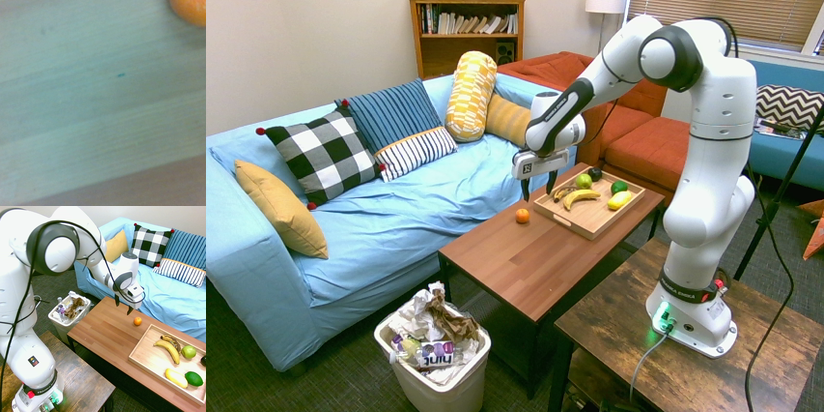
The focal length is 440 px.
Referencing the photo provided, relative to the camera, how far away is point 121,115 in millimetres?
328

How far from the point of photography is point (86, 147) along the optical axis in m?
0.33

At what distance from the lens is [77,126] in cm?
32.9

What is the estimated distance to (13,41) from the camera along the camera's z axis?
1.082ft

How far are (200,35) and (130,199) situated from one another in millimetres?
131

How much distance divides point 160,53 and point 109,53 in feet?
0.12

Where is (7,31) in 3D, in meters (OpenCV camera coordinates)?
(-0.071, -0.054, 0.330)

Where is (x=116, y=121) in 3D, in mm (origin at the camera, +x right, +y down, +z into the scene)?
(10, 13, 328)

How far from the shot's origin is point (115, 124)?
0.33 m

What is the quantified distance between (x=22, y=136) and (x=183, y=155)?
0.12m

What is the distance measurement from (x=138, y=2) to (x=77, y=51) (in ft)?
0.19

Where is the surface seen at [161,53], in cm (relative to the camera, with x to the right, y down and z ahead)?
(4.3, -3.6, 32.8)

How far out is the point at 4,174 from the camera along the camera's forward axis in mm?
330

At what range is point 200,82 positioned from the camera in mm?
327

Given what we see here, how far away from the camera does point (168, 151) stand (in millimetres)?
327

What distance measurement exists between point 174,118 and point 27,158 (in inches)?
4.39

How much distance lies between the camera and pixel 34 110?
1.081 ft

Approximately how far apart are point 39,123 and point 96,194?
6.7 centimetres
